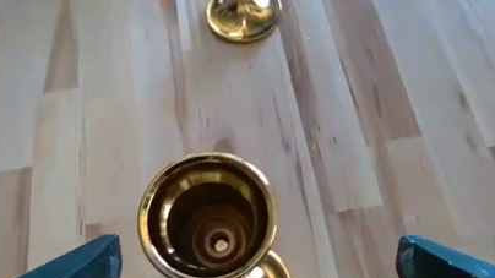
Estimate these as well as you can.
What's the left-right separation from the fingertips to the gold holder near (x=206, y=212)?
left: 0.7 inches
